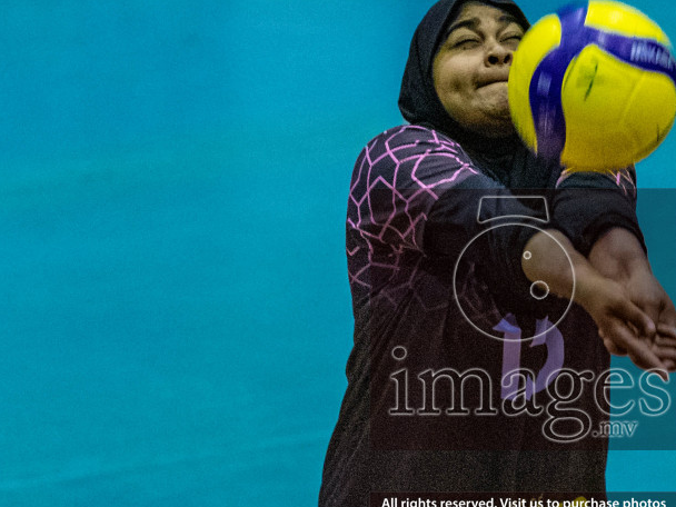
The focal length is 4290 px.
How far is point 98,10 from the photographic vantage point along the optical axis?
30080 millimetres

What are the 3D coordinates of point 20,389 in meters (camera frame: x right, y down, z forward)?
(-1.40, 0.60, 19.04)

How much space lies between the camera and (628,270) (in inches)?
298

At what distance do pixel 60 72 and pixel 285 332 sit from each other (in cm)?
805

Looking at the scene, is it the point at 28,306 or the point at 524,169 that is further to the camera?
the point at 28,306

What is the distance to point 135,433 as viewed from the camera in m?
18.0

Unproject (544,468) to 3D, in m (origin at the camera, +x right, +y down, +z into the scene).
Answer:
(0.45, 0.47, 9.32)

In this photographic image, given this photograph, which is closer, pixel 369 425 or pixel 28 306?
pixel 369 425

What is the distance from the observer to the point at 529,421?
30.3 ft

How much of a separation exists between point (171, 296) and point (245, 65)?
6660 mm

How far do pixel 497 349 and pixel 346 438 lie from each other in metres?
0.56

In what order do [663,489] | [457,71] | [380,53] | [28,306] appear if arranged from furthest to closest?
1. [380,53]
2. [28,306]
3. [663,489]
4. [457,71]

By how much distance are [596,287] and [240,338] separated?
40.3 ft

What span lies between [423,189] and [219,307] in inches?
477

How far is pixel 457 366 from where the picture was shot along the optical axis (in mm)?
9010

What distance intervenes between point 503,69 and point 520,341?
0.57 m

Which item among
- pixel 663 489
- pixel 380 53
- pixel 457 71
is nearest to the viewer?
pixel 457 71

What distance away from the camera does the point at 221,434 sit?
17836 mm

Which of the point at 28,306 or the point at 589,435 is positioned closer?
the point at 589,435

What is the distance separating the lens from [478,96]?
9024mm

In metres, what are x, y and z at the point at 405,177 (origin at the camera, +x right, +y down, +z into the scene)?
(0.13, -0.15, 8.50)

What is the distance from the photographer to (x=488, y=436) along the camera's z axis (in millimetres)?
9292

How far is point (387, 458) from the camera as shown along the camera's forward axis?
9261mm
